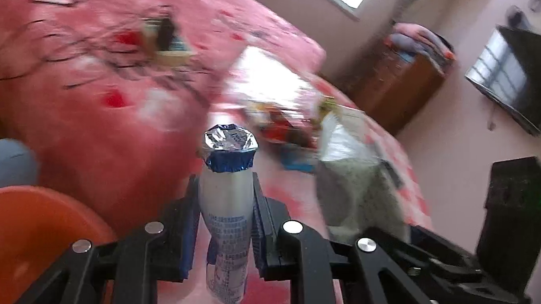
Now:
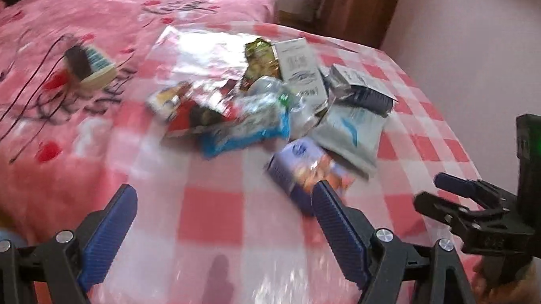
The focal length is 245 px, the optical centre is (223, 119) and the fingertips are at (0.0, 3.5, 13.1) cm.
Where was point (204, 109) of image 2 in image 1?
[301, 133]
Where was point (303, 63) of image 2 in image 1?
[356, 129]
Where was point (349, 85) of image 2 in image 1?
[382, 160]
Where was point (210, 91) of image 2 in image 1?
[296, 120]
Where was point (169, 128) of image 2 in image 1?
[261, 135]
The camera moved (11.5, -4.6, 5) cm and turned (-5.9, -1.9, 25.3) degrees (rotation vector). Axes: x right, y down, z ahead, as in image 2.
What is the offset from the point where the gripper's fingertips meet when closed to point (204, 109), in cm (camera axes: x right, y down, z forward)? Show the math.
In image 1: (301, 133)
Lens distortion: small
Corrected for the turn = (301, 133) rotated by (5.9, 1.9, -25.3) degrees = (303, 71)
Parallax in x = 303 - 204 = 99 px
Pixels from centre = 303 - 223 = 80 px
Depth = (focal length × move right - pixels from centre × move ahead) / parallax = (245 × 11.5 - 80 × 5) / 99 = (2817.5 - 400) / 99 = 2417.5 / 99 = 24.4 cm
Right of the camera = (x - centre x) × depth / focal length = (204 - 223) × 24.4 / 245 = -1.9 cm
Down from the camera = (y - centre y) × depth / focal length = (109 - 119) × 24.4 / 245 = -1.0 cm
From the fingertips = (right, down, depth) - fingertips = (-1.9, -1.0, 24.4) - (0.0, 3.5, 13.1) = (-1.9, -4.5, 11.3) cm
Would closing now pinch that exact spot? no
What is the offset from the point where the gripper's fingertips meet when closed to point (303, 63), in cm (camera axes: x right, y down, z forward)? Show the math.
In image 1: (356, 129)
Lens distortion: too large to triangulate
Estimated depth ≈ 33.4 cm
Right of the camera ≈ 11.6 cm
Down from the camera ≈ -8.2 cm
From the fingertips = (right, down, depth) - fingertips = (11.6, -8.2, 33.4) - (0.0, 3.5, 13.1) = (11.6, -11.7, 20.3) cm
Would closing now pinch that exact spot? no
